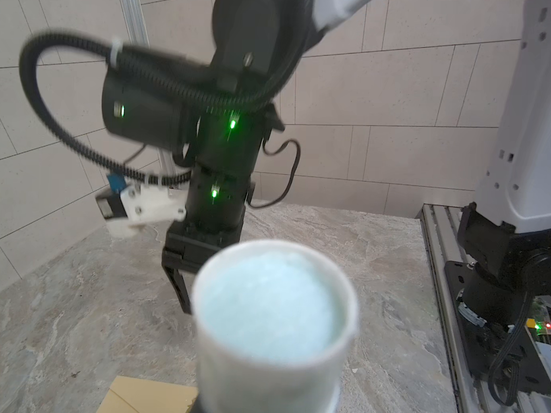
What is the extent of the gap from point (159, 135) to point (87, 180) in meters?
0.55

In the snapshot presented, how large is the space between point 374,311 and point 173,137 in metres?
0.35

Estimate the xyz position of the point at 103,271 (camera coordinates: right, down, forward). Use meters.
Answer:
(-0.334, 0.117, 0.482)

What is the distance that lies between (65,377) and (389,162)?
69.6cm

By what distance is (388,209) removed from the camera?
0.69 metres

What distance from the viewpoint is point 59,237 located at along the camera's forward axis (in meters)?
0.56

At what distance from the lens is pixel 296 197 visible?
760mm

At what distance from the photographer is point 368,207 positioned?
0.70 metres

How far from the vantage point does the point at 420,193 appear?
25.72 inches

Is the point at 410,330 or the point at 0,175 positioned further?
the point at 0,175

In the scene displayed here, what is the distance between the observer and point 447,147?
23.65 inches

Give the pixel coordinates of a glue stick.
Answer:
[275, 338]

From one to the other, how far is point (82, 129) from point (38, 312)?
0.39 meters

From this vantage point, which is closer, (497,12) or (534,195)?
(534,195)

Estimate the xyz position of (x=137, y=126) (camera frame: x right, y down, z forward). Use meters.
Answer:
(-0.106, -0.057, 0.200)

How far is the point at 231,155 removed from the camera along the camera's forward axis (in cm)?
22.2

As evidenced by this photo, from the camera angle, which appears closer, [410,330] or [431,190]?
[410,330]

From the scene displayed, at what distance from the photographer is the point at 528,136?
257mm
